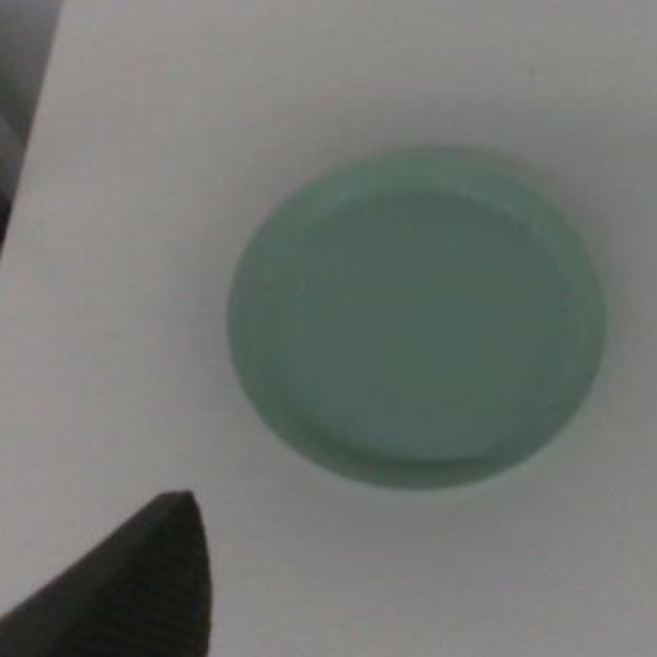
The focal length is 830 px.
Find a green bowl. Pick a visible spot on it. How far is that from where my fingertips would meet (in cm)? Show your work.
Where the fingertips would meet: at (453, 543), depth: about 11.9 cm
Green bowl: at (413, 318), depth: about 41.6 cm
Ahead = object depth - fingertip depth = 41.6 - 11.9 = 29.7 cm
Right of the fingertips: about -1.0 cm
Down from the fingertips: about -3.6 cm
Total distance = sqrt(ahead^2 + right^2 + down^2) = sqrt(29.7^2 + (-1.0)^2 + (-3.6)^2) = 29.9 cm
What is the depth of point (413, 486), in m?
0.38
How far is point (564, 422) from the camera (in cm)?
38.7
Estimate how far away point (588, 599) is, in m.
0.36
